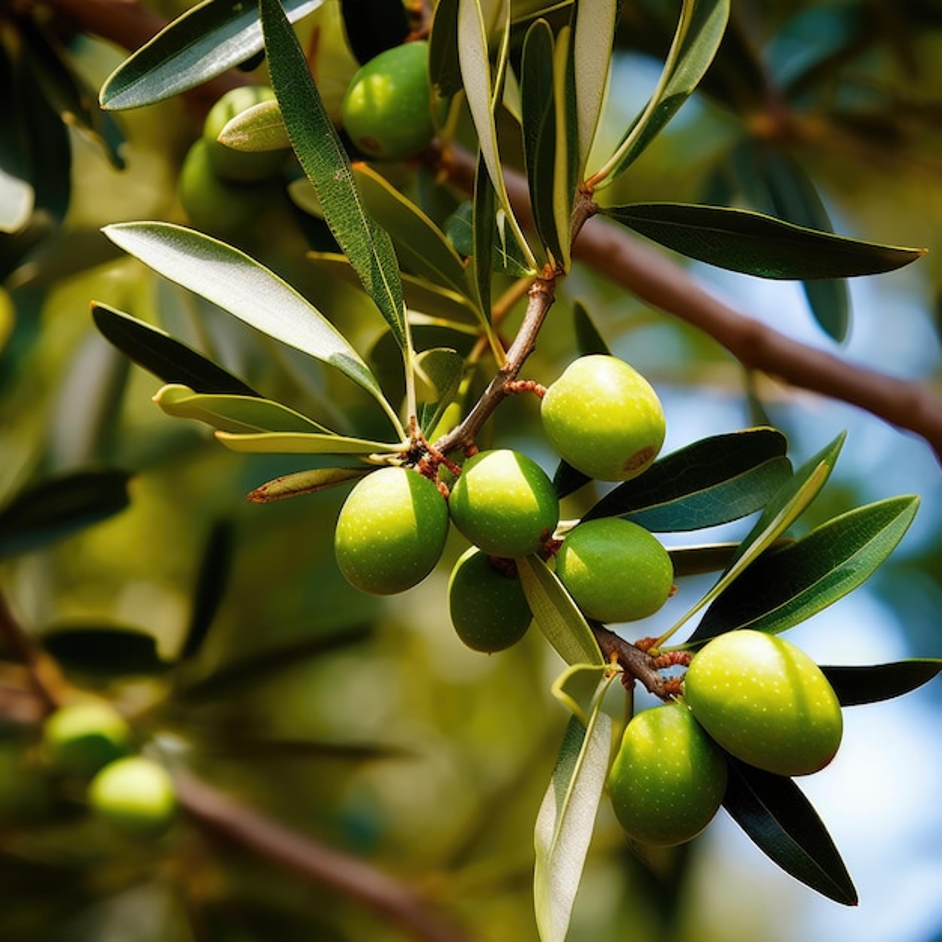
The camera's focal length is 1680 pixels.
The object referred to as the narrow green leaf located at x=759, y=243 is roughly 5 cm long.
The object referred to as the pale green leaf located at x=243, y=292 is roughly 5 cm long.
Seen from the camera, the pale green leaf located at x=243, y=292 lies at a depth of 24 cm.
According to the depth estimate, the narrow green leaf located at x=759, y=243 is 25 cm from the camera.
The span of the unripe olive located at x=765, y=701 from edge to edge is 2 cm.
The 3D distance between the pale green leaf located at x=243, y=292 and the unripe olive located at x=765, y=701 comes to 9 cm.
